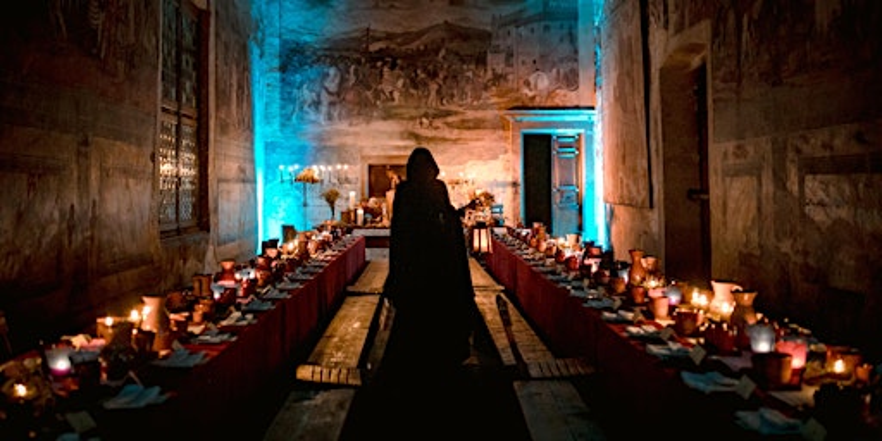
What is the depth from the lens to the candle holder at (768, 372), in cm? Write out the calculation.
Edges: (752, 370), (792, 370)
True span parallel to the image plane ~ 17.5 cm
Span in pixels = 792 - 752 = 40 px
Focal length ~ 640 px
Distance = focal length * true span / span in pixels = 640 * 17.5 / 40 = 280.0 cm
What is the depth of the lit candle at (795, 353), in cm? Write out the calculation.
Edges: (776, 350), (808, 350)
True span parallel to the image plane ~ 15.4 cm
Span in pixels = 808 - 776 = 32 px
Distance = focal length * true span / span in pixels = 640 * 15.4 / 32 = 308.0 cm
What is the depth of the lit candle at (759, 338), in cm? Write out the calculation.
Edges: (761, 323), (761, 353)
True span parallel to the image plane ~ 15.3 cm
Span in pixels = 353 - 323 = 30 px
Distance = focal length * true span / span in pixels = 640 * 15.3 / 30 = 326.4 cm
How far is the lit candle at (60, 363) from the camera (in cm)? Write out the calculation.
Edges: (58, 347), (58, 376)
True span parallel to the image plane ~ 13.6 cm
Span in pixels = 376 - 347 = 29 px
Distance = focal length * true span / span in pixels = 640 * 13.6 / 29 = 300.1 cm
